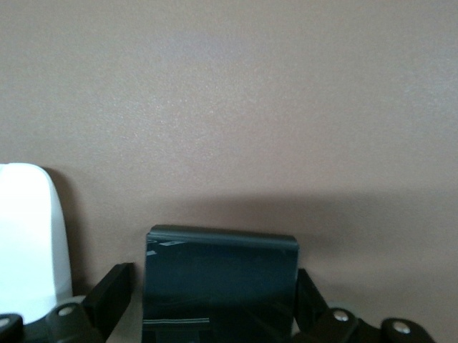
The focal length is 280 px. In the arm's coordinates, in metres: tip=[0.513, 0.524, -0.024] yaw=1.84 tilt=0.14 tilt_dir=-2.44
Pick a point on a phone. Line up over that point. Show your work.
Phone: at (220, 283)
Going straight down, the gripper lands at: (212, 273)
Error right in the image ≈ 0.007 m
Error up in the image ≈ 0.008 m, ignoring height (the point only appears below the landing spot because of the viewpoint)
Image right, in the arm's axes = (cos(yaw), sin(yaw)) = (cos(1.84), sin(1.84)) = (-0.266, 0.964)
Image up, in the arm's axes = (-sin(yaw), cos(yaw)) = (-0.964, -0.266)
Move = error right × image right + error up × image up = 0.007 × (-0.266, 0.964) + 0.008 × (-0.964, -0.266) = (-0.010, 0.005) m
Goal = tip + move = (0.513, 0.524) + (-0.010, 0.005) = (0.503, 0.529) m
Length of the move = √((-0.010)² + 0.005²) = 0.011 m
Lined up to begin with (within 0.02 m)? 0.011 < 0.02, so yes
